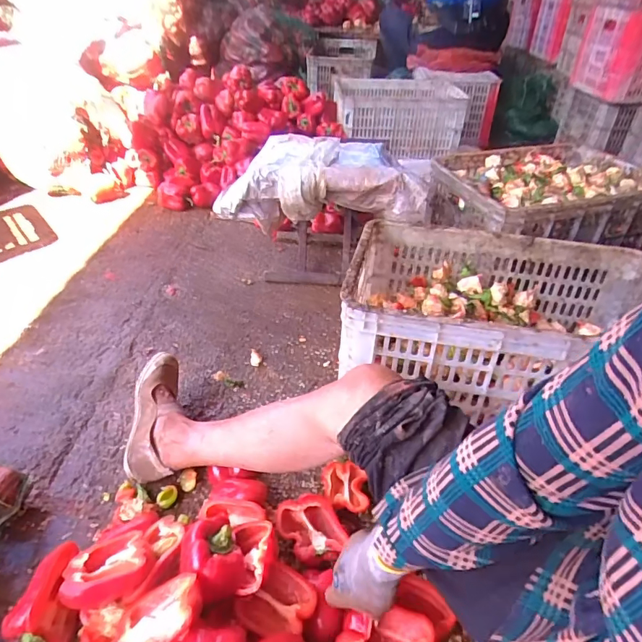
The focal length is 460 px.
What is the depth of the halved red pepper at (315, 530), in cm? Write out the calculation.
Edges: (295, 498), (331, 562)
Real size ≈ 10.9 cm
Size in the image = √((331 - 295)² + (562 - 498)²) = 73 px
Depth = focal length × real size / size in the image = 460 × 10.9 / 73 = 68.7 cm
